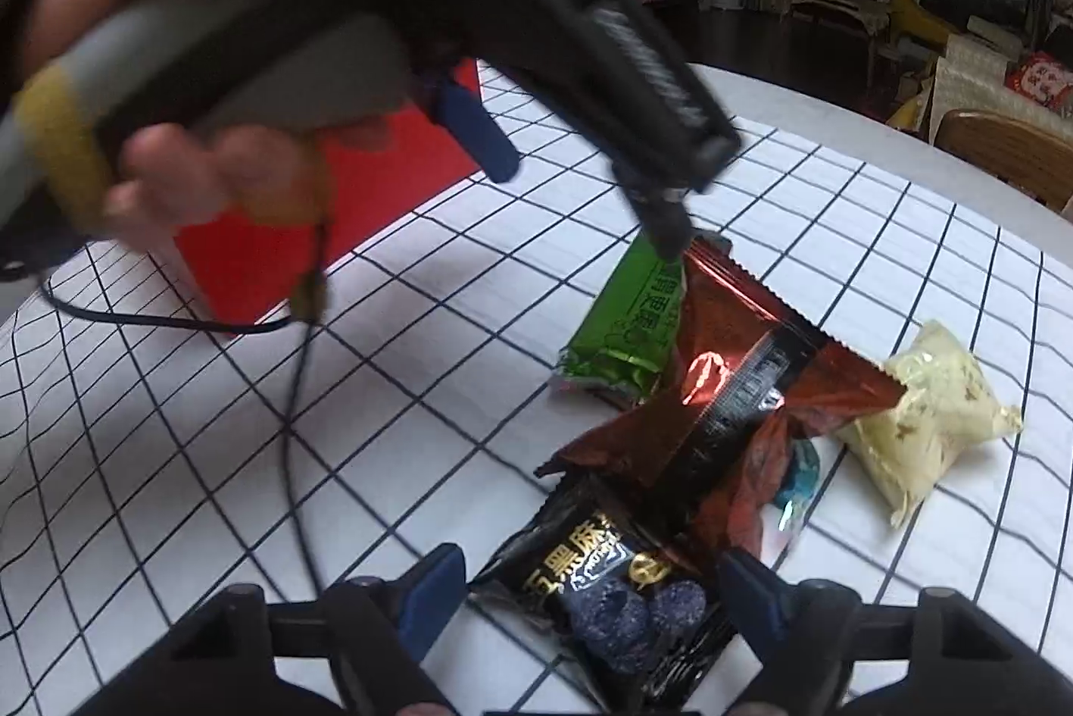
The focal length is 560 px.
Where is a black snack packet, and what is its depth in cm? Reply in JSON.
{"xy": [641, 618], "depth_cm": 13.1}
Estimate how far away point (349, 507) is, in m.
0.197
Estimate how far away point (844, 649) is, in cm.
7.3
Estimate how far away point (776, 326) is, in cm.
15.1
